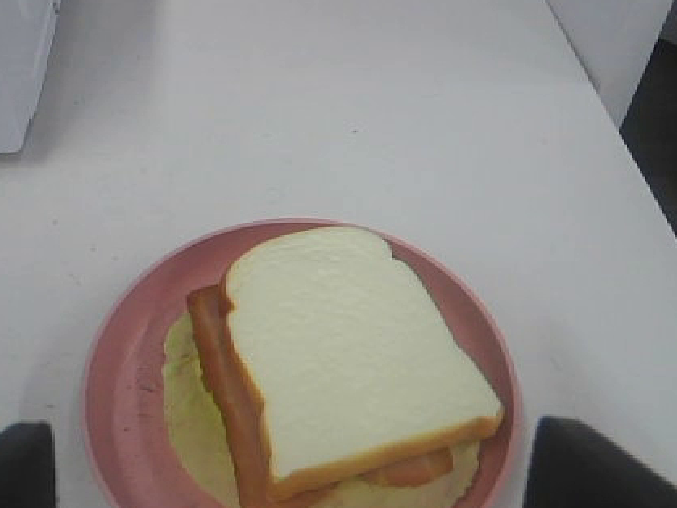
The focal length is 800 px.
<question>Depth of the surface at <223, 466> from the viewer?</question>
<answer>14.3 inches</answer>
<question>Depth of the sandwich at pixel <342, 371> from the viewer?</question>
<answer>14.4 inches</answer>
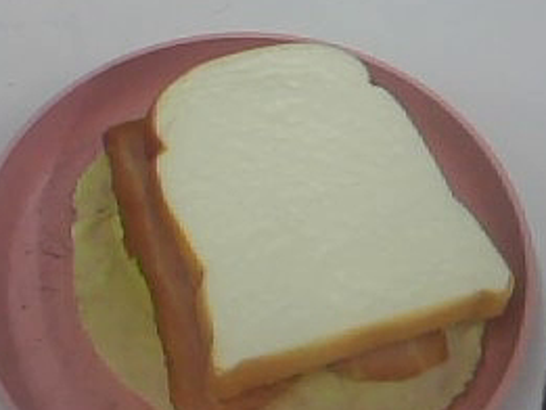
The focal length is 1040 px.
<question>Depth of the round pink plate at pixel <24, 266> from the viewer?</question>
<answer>16.0 inches</answer>
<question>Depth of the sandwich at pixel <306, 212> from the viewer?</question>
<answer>14.8 inches</answer>
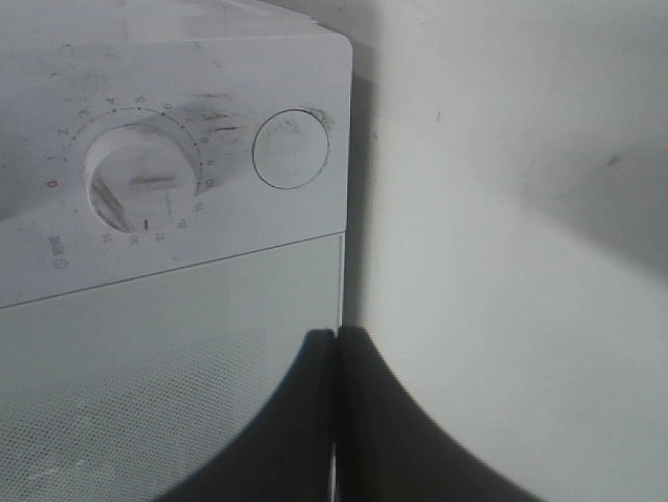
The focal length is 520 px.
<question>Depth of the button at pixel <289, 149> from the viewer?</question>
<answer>8.8 inches</answer>
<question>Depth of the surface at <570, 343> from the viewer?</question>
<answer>6.6 inches</answer>
